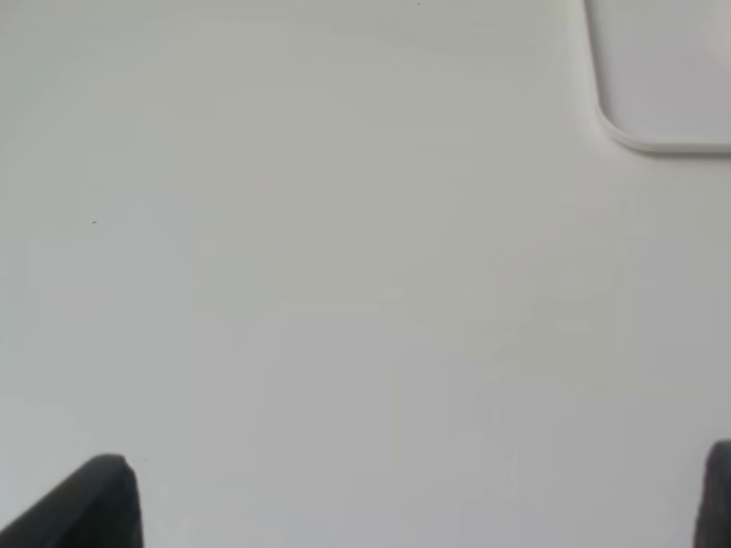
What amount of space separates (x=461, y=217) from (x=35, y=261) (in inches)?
9.21

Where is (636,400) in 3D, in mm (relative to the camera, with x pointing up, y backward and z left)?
(-60, -420, -130)

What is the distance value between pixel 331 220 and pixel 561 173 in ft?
0.459

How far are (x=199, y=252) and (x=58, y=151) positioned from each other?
0.122 m

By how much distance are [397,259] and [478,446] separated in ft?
0.385

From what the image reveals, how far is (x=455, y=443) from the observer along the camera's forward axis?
1.335 feet

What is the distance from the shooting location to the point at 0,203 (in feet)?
1.654

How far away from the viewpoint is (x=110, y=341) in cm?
44.4

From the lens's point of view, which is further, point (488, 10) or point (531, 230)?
point (488, 10)

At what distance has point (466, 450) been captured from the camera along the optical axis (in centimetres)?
40.4

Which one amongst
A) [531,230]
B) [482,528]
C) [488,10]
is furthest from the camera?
[488,10]

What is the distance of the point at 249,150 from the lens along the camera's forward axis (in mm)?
529

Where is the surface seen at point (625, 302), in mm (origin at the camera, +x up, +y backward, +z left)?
(-15, -455, -135)

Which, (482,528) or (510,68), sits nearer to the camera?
(482,528)

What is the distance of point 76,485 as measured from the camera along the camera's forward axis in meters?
0.096

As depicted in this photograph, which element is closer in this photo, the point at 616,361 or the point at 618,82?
the point at 616,361

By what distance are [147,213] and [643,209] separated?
0.924 feet

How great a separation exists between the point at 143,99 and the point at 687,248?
340 millimetres

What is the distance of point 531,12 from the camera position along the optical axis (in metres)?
0.612

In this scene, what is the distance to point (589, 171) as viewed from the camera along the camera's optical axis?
0.515 m

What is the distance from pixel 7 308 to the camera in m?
0.458

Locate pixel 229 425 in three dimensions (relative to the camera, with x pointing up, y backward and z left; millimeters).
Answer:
(-71, -414, 64)

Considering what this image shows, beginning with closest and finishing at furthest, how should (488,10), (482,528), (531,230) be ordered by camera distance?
(482,528), (531,230), (488,10)
